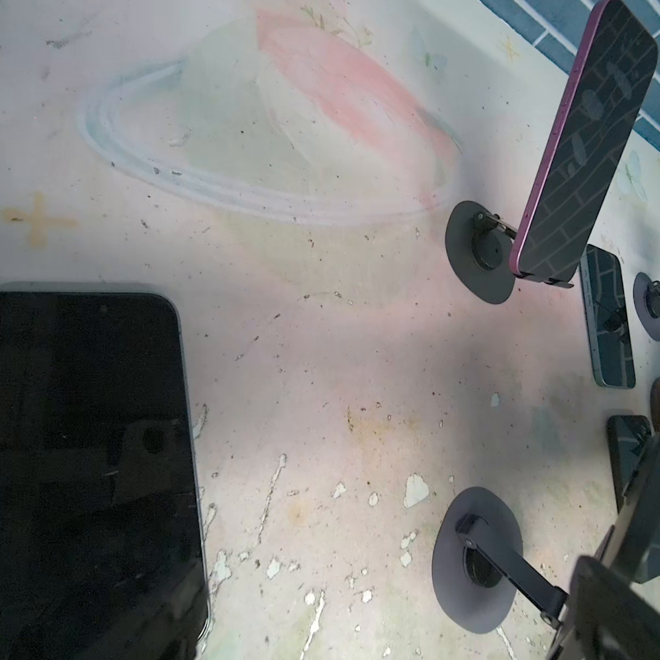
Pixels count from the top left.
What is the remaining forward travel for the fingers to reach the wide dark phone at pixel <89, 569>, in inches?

1.4 in

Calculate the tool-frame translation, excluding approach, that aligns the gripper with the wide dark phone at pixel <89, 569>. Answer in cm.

Left 11.5 cm; down 4.5 cm

